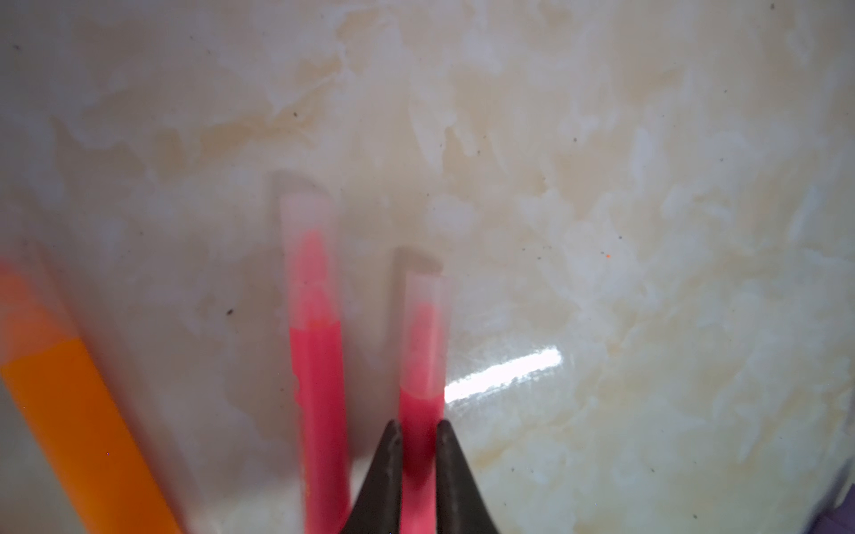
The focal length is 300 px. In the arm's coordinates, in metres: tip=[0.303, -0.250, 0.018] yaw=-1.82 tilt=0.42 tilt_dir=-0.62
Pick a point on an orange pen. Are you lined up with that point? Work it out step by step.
Orange pen: pixel (78, 439)
Spot straight below the gripper: (409, 423)
Offset right in the image: about -0.092 m
Offset up in the image: about 0.008 m (measured in the arm's xy plane; from this camera angle, the point appears below the landing spot)
Image right, in the arm's axes = (cos(yaw), sin(yaw)) = (cos(-1.82), sin(-1.82)) = (-0.247, -0.969)
Image up, in the arm's axes = (-sin(yaw), cos(yaw)) = (0.969, -0.247)
Move = offset right * image right + offset up * image up = -0.092 * (-0.247, -0.969) + 0.008 * (0.969, -0.247) = (0.030, 0.087) m
Goal = tip + move = (0.303, -0.250) + (0.030, 0.087) = (0.333, -0.163) m
Distance to move = sqrt(0.030^2 + 0.087^2) = 0.092 m
Lined up (within 0.02 m)? 0.092 >= 0.02, so no
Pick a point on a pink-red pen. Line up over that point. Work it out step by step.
Pink-red pen: pixel (419, 406)
Spot straight below the gripper: (409, 423)
Offset right in the image: about 0.004 m
Offset up in the image: about 0.004 m
Image right, in the arm's axes = (cos(yaw), sin(yaw)) = (cos(-1.82), sin(-1.82)) = (-0.247, -0.969)
Image up, in the arm's axes = (-sin(yaw), cos(yaw)) = (0.969, -0.247)
Move = offset right * image right + offset up * image up = 0.004 * (-0.247, -0.969) + 0.004 * (0.969, -0.247) = (0.003, -0.005) m
Goal = tip + move = (0.303, -0.250) + (0.003, -0.005) = (0.306, -0.255) m
Distance to move = sqrt(0.003^2 + (-0.005)^2) = 0.006 m
Lined up already (within 0.02 m)? 0.006 < 0.02, so yes
